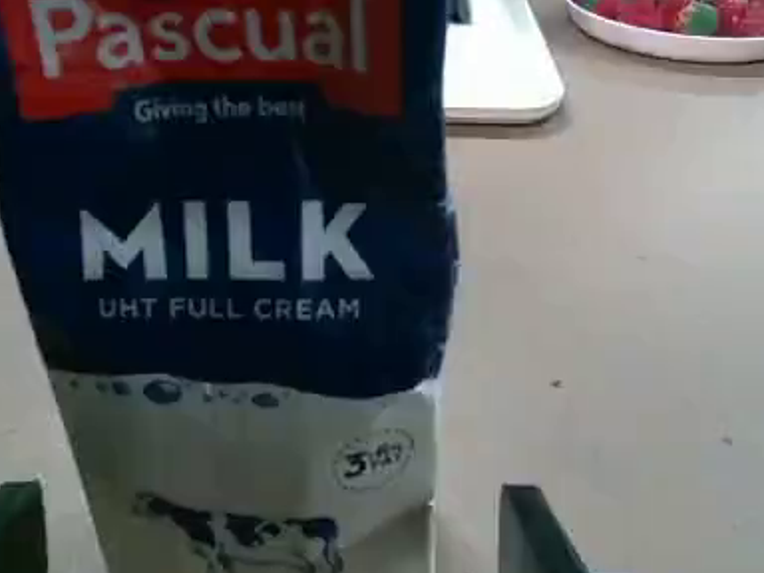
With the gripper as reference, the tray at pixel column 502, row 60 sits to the right.
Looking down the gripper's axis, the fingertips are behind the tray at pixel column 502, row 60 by 388 millimetres.
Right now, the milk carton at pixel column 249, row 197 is 76 millimetres from the gripper tips.
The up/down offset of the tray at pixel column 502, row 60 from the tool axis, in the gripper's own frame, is 121 millimetres up.
